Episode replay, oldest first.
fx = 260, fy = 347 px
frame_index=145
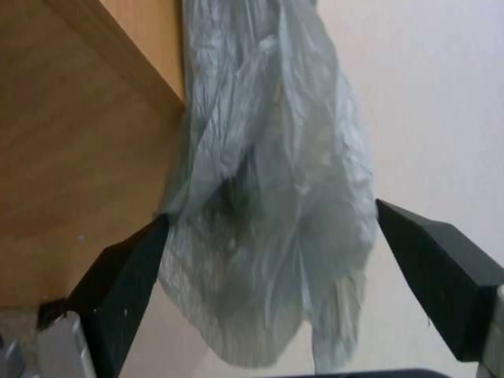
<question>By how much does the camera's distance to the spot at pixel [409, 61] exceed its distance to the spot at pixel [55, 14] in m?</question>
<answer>Depth difference is 0.236 m.</answer>
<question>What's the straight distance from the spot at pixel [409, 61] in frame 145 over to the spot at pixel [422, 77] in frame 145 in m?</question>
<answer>~0.024 m</answer>
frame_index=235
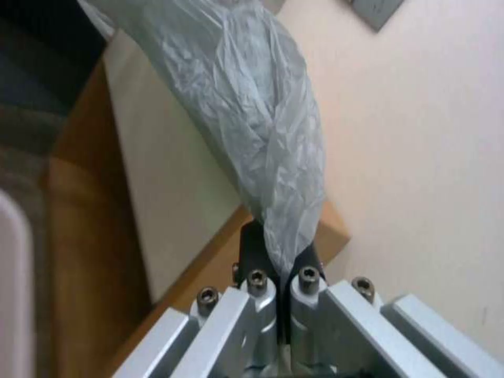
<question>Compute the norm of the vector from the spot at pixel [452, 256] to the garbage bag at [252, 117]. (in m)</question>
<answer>I get 0.435 m.</answer>
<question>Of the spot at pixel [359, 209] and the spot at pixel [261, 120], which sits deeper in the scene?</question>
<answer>The spot at pixel [359, 209], by depth.</answer>
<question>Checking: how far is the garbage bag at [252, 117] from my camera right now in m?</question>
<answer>0.120 m or so.</answer>
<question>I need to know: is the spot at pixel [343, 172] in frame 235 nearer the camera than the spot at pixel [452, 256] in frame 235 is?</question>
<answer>no</answer>
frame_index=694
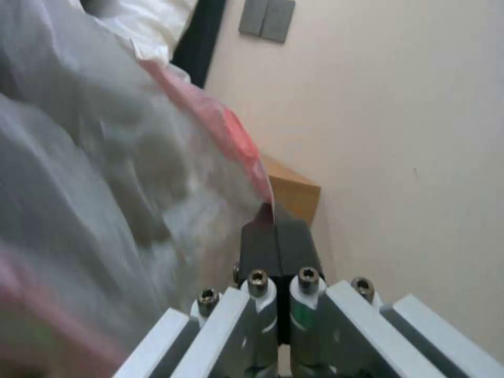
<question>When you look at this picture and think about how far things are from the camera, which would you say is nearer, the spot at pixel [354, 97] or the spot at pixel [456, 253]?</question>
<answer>The closer one is the spot at pixel [456, 253].</answer>
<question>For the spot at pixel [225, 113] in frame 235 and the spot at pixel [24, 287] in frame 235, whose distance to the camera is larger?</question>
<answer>The spot at pixel [24, 287] in frame 235 is farther.</answer>
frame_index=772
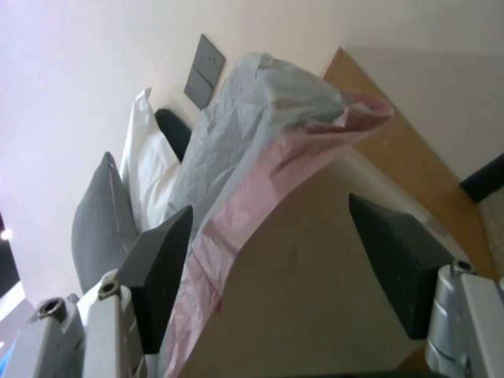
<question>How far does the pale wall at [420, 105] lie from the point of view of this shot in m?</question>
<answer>0.594 m or so.</answer>
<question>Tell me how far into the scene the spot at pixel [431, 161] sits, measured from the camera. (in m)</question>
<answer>The depth is 0.584 m.</answer>
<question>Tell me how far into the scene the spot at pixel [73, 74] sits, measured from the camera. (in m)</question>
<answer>The depth is 1.069 m.</answer>
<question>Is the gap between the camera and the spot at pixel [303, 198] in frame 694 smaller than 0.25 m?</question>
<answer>no</answer>
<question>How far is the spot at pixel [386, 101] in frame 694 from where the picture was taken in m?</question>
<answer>I'd estimate 0.562 m.</answer>
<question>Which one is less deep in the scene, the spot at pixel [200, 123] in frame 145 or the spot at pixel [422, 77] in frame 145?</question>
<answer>The spot at pixel [200, 123] in frame 145, it seems.</answer>
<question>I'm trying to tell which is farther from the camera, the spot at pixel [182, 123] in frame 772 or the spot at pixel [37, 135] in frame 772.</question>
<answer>It would be the spot at pixel [37, 135] in frame 772.</answer>
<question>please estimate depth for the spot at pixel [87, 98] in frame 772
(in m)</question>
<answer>Around 1.103 m.</answer>
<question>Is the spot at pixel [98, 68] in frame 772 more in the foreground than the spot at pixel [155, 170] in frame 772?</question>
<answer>no</answer>
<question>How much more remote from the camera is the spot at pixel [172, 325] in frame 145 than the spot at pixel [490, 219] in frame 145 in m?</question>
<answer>My estimate is 0.097 m.</answer>
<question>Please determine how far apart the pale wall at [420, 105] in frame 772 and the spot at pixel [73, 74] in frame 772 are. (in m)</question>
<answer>They're about 1.262 m apart.</answer>
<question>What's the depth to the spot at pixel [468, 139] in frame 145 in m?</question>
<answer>Roughly 0.280 m.</answer>
